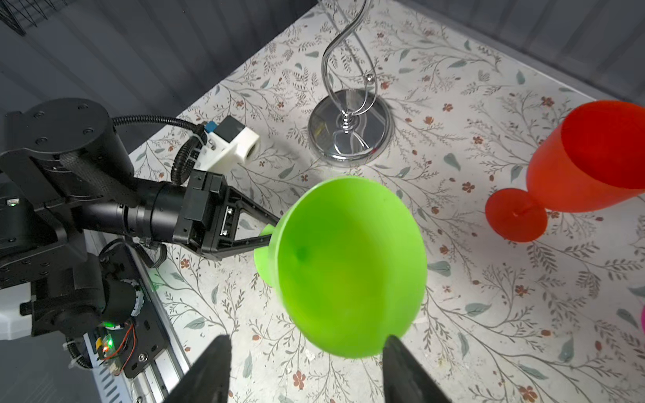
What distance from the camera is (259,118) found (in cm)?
51.8

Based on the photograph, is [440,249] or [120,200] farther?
[440,249]

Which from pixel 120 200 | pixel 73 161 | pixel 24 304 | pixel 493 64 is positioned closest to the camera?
pixel 73 161

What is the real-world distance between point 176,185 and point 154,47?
1.279 feet

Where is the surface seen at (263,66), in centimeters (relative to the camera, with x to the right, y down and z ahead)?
(-13.0, -27.7, 56.8)

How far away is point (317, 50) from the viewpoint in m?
0.563

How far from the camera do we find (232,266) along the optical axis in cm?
41.4

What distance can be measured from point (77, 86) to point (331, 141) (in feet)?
1.506

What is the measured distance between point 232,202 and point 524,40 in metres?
0.582

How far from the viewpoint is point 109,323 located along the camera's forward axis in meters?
0.364

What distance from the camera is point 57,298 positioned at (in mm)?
282

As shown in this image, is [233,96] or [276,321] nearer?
[276,321]

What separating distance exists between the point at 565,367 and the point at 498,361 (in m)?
0.068

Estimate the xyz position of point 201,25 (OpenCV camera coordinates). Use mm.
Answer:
(-247, -334, 515)

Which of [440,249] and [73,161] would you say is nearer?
[73,161]

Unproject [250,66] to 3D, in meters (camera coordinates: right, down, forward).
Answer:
(-0.162, -0.280, 0.574)

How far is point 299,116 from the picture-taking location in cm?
50.6

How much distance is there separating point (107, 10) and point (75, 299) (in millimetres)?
423

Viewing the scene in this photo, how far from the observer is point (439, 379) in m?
0.329

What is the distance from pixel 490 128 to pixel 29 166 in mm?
556

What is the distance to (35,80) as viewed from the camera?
15.66 inches

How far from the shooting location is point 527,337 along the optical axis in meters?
0.335

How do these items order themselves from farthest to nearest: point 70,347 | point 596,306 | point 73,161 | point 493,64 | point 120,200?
point 493,64, point 70,347, point 596,306, point 120,200, point 73,161
